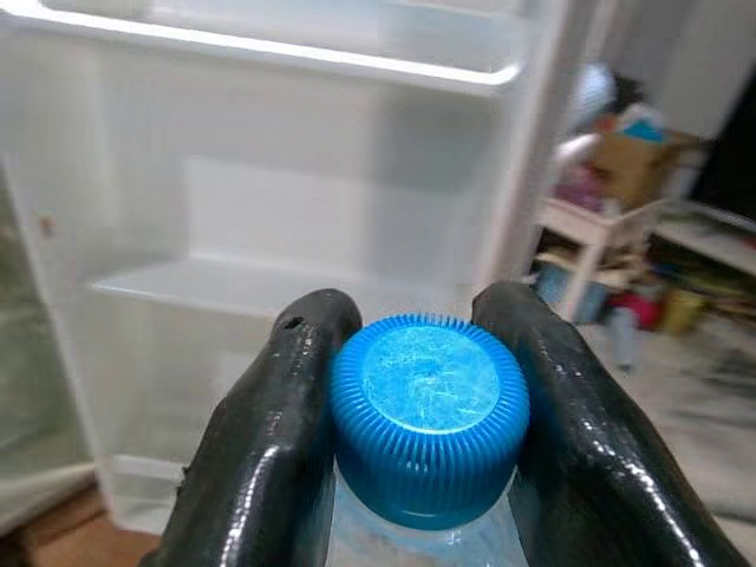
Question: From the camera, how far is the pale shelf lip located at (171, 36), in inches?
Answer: 12

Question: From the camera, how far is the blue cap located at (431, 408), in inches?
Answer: 3

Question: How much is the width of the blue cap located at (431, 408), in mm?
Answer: 27

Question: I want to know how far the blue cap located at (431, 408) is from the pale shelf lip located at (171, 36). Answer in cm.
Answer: 33

